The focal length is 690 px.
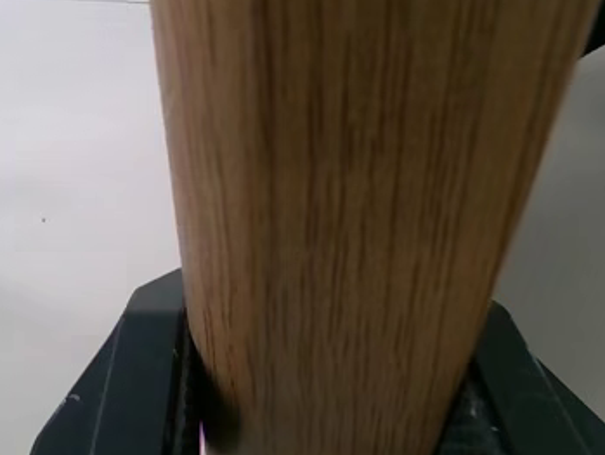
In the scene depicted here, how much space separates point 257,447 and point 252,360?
0.015 metres

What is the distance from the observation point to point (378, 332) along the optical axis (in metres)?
0.062

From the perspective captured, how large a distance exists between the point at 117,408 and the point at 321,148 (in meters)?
0.030

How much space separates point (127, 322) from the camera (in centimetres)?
7.0

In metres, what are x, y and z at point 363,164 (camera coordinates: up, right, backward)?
(0.005, 0.005, -0.053)

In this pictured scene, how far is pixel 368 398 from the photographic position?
6.8cm

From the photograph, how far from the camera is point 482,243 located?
0.058 metres

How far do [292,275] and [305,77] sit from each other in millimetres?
17

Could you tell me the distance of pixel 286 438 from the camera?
2.85 inches

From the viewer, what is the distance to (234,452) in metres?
0.076

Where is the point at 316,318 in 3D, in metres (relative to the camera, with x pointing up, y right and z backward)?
(-0.008, 0.001, -0.061)

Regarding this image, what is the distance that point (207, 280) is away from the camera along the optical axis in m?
0.061

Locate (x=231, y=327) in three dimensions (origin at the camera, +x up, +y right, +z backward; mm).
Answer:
(-9, -7, -63)

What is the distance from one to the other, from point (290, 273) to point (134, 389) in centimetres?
1.8

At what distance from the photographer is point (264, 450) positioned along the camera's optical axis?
7.4cm

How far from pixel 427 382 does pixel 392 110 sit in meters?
0.028

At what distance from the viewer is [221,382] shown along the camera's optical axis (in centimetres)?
6.8
